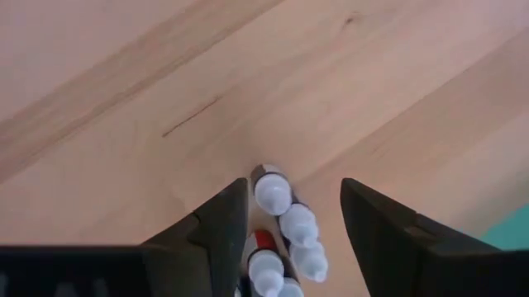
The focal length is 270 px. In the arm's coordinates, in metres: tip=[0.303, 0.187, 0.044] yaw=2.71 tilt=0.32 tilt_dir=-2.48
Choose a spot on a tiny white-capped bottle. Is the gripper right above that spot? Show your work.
Tiny white-capped bottle: pixel (270, 186)
Going straight down, the gripper lands at: (278, 183)
Error right in the image: about -0.004 m
Error up in the image: about -0.002 m
Image right, in the arm's axes = (cos(yaw), sin(yaw)) = (cos(2.71), sin(2.71)) = (-0.908, 0.418)
Image up, in the arm's axes = (-sin(yaw), cos(yaw)) = (-0.418, -0.908)
Move = error right * image right + error up * image up = -0.004 * (-0.908, 0.418) + (-0.002) * (-0.418, -0.908) = (0.004, 0.000) m
Target = tip + move = (0.303, 0.187) + (0.004, 0.000) = (0.307, 0.187) m
Length of the move = sqrt(0.004^2 + 0.000^2) = 0.004 m
Lined up (within 0.02 m)? 0.004 < 0.02, so yes
